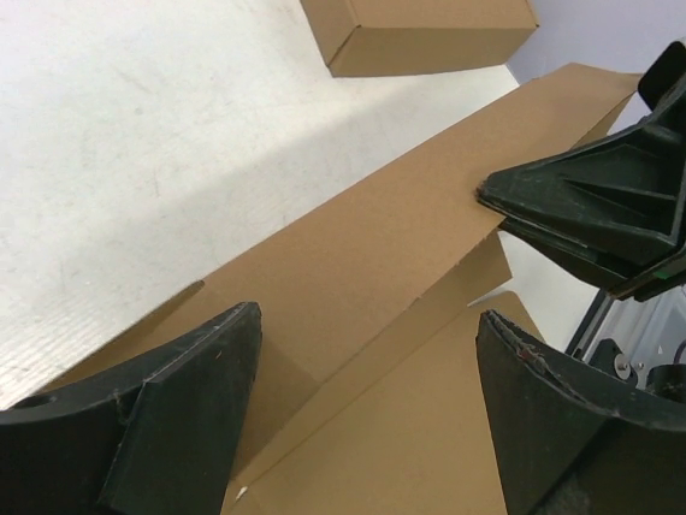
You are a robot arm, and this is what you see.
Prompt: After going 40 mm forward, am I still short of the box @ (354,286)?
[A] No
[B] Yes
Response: A

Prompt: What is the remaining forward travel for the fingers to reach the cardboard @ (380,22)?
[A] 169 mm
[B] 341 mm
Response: B

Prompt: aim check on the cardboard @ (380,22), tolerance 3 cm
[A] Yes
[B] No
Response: B

